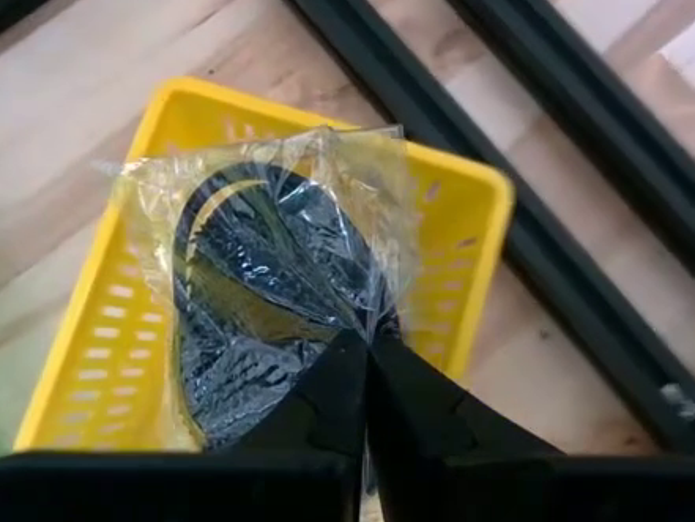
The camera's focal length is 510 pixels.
Give me the range from the camera to the small yellow tray at 460,212.
A: 164 mm
B: 314 mm
Answer: A
What distance separates the round dark disc at 260,283 from the camera?
A: 344 mm
B: 124 mm
C: 206 mm
D: 574 mm
Answer: B
How much distance separates the camera from the surface at 353,325?
A: 36 mm
B: 116 mm
C: 65 mm
D: 209 mm
Answer: B
